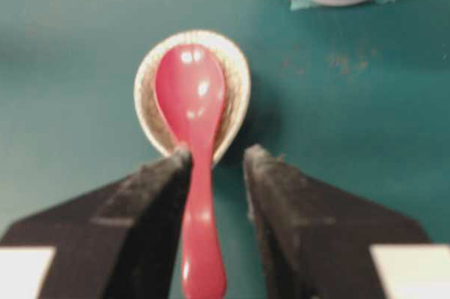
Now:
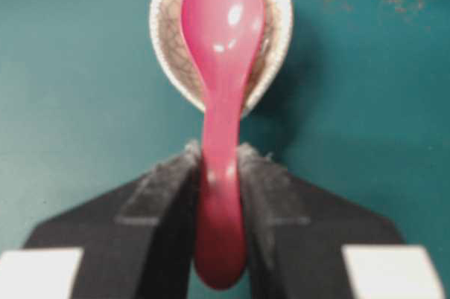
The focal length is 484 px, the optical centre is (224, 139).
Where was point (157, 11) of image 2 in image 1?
[140, 85]
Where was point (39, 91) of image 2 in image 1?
[44, 156]
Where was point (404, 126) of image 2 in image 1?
[350, 169]
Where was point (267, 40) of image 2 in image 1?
[230, 104]
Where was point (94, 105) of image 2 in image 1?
[91, 166]
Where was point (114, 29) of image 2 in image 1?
[107, 101]
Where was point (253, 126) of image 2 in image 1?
[223, 177]
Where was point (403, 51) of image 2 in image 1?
[348, 106]
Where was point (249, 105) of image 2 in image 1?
[214, 159]
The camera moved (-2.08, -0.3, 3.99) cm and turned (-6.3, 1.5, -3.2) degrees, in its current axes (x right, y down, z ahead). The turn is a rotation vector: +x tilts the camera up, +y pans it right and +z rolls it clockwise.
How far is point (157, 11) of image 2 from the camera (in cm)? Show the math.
Match in image 1: (140, 85)
Lens distortion: small
Corrected for the turn = (140, 85) rotated by (6.3, -1.5, 3.2) degrees = (130, 25)
Shift in x = 130 - 157 = -27 px
Pixels from centre = 130 - 224 = -94 px
Depth = (focal length * move right - pixels from centre * move ahead) / shift = (484 * (-2.08) - (-94) * 3.99) / (-27) = (-1006.72 - (-375.06)) / (-27) = -631.66 / (-27) = 23.4 cm
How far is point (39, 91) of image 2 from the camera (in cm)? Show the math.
Match in image 1: (44, 156)
Lens distortion: small
Corrected for the turn = (44, 156) rotated by (6.3, -1.5, 3.2) degrees = (30, 92)
Shift in x = 30 - 39 = -9 px, too small to triangulate
Depth ≈ 24.6 cm
